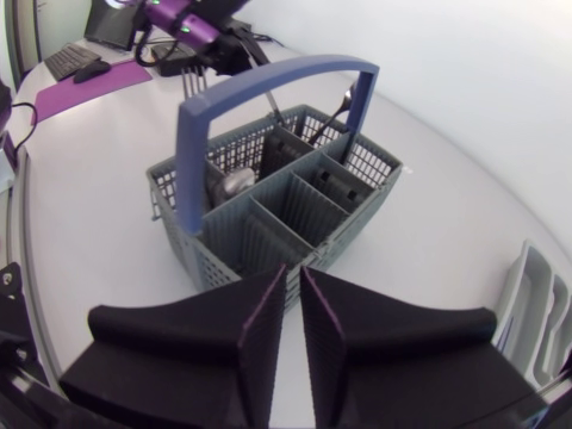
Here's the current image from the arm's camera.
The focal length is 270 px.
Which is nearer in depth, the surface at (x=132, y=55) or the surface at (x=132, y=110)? the surface at (x=132, y=110)
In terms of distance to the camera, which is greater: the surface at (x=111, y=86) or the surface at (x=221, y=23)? the surface at (x=111, y=86)
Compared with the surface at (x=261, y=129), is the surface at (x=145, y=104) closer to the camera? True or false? false
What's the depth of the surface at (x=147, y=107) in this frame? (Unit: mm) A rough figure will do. 481 mm
